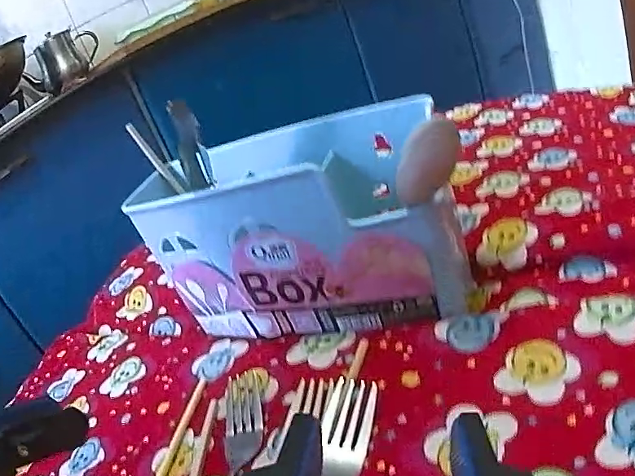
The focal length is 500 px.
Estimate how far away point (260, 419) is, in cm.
25.6
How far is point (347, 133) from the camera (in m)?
0.28
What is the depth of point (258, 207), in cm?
24.7
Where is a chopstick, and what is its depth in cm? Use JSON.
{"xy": [193, 403], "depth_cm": 28.3}
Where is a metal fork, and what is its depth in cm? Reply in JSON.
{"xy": [351, 403], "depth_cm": 24.3}
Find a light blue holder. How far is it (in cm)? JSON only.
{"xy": [302, 240], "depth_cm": 25.7}
